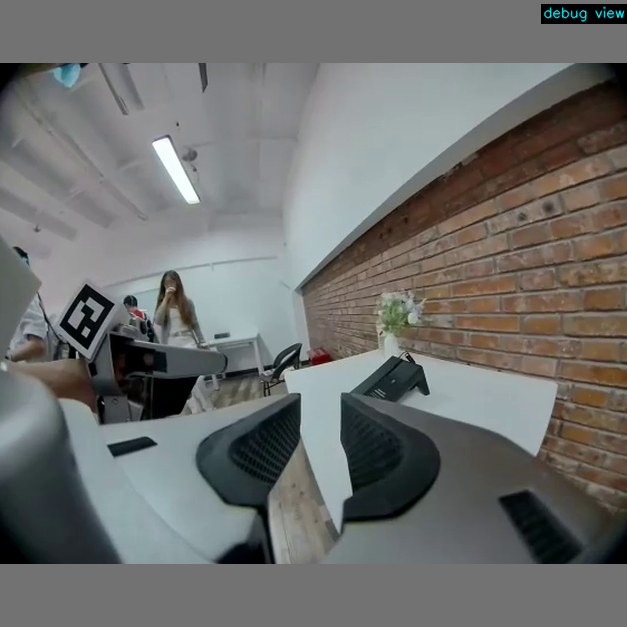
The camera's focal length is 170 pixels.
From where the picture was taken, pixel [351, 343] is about 141.1 cm away.
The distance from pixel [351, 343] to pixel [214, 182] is 308.0 cm.
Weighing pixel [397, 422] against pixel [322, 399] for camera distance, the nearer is pixel [397, 422].
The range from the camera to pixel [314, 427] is 37.0 cm.
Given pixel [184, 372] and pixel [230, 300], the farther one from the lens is pixel [230, 300].
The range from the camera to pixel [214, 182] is 205.2 cm.
